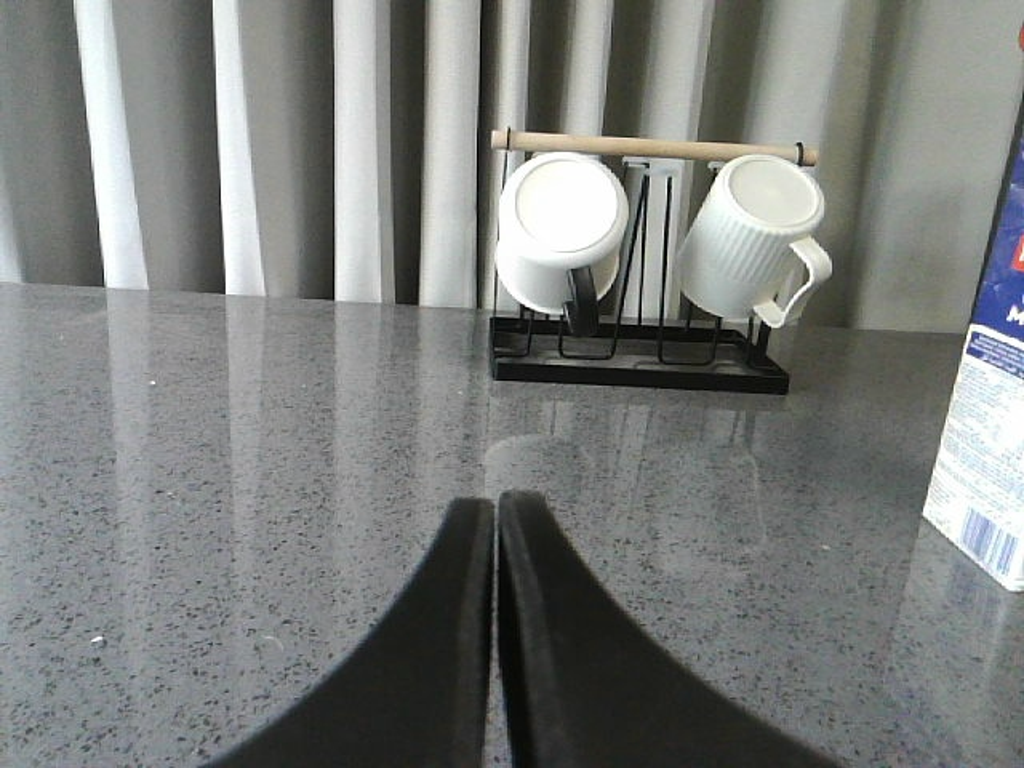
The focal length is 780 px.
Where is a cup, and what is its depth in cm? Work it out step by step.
Pixel: (748, 240)
Opposite edges: (726, 318), (801, 170)
Span in the image = sqrt((801 - 726)^2 + (318 - 170)^2) = 166 px
Real span: about 11.7 cm
Depth = focal length * real span / span in the image = 780 * 11.7 / 166 = 55.0 cm
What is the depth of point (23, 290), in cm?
72.8
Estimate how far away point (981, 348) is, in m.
0.38
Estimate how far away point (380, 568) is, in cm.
33.9
